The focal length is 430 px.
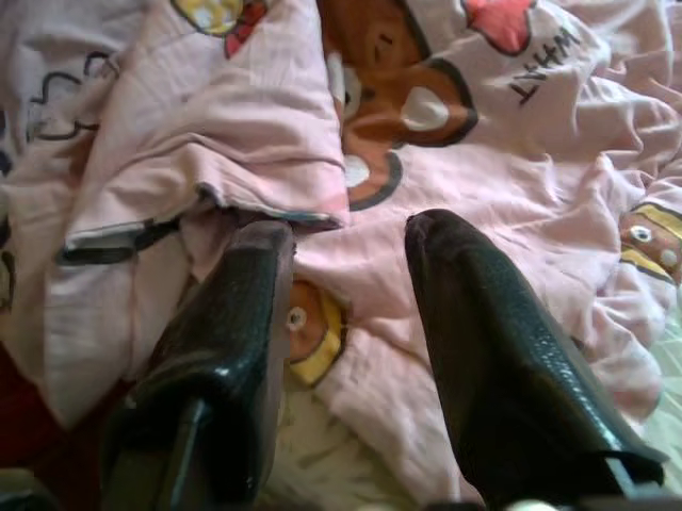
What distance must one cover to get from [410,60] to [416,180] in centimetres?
11.5

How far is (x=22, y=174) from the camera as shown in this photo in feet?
1.032

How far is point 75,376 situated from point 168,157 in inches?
6.29

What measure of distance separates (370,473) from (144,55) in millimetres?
307

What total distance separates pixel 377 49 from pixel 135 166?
0.224m

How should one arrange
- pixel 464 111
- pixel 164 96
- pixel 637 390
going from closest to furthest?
pixel 637 390 → pixel 164 96 → pixel 464 111

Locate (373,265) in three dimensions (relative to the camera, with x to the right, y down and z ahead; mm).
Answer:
(21, 10, 249)

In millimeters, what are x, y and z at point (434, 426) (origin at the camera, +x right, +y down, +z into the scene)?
(45, 84, 197)

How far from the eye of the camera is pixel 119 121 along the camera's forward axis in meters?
0.289

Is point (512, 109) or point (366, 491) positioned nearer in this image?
point (366, 491)

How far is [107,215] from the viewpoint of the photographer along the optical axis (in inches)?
10.44

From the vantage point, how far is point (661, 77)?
359 mm

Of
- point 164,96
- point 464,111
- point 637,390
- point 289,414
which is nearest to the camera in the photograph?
point 637,390

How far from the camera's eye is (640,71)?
0.366 meters

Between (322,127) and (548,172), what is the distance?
175 millimetres

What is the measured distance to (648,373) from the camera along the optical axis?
0.204m

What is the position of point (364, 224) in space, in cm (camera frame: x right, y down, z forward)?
(1.8, -1.6, 28.4)

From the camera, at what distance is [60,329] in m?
0.267

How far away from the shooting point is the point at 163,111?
298mm

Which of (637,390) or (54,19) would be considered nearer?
(637,390)

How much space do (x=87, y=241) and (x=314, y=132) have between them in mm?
163

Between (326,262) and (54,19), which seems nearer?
(326,262)

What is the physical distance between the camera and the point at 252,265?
0.070 meters
